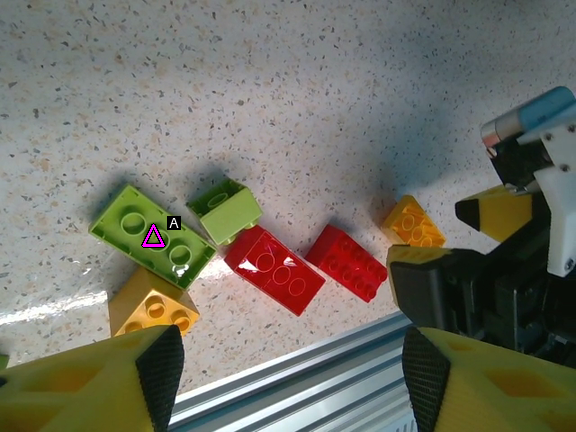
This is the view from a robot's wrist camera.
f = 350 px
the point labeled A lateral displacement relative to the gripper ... 7.8 cm to the left
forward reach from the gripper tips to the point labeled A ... 9.9 cm
